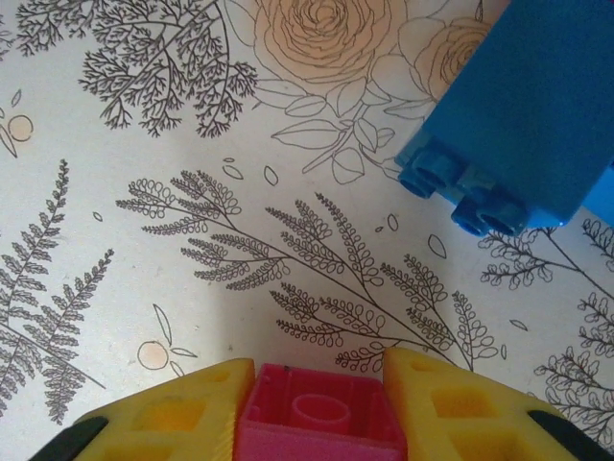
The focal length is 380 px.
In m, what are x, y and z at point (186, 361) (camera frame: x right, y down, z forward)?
(-0.033, 0.035, 0.100)

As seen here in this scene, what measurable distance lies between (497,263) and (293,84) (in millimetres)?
72

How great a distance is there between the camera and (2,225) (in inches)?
4.07

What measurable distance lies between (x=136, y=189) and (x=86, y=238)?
0.019 m

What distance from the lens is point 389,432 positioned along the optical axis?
7.2cm

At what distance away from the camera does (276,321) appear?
10.0cm

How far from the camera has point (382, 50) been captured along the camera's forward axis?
0.100m

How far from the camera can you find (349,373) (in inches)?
3.88

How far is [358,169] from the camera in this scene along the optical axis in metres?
0.099

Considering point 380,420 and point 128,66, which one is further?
point 128,66

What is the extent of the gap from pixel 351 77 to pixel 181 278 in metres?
0.071

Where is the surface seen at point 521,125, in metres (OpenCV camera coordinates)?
(0.038, -0.019, 0.067)

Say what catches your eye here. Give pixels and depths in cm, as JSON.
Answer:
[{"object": "pink brick", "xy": [312, 423], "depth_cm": 7.6}, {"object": "blue brick", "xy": [523, 115], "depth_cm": 6.7}]

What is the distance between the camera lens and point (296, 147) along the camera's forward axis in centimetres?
10.0

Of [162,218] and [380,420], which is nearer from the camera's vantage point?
[380,420]

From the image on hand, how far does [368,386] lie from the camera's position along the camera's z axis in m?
0.091

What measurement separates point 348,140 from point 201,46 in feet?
0.158
